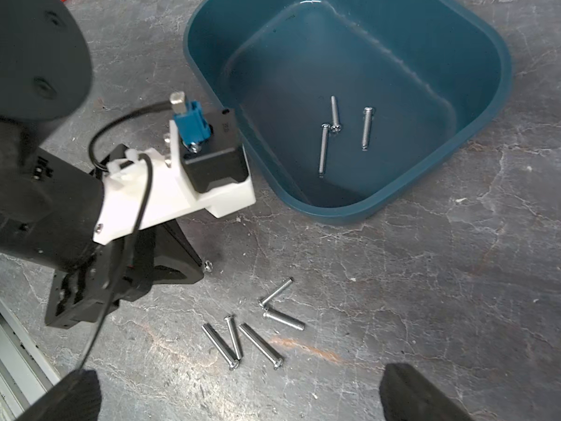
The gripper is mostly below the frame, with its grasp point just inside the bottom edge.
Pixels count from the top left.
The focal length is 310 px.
the screw at (248, 331) forward offset from the jaw tips along the gripper's pointing direction (centimeters): 12.9
hand lateral shift for the screw at (248, 331) (centimeters; positive means right): 0.5
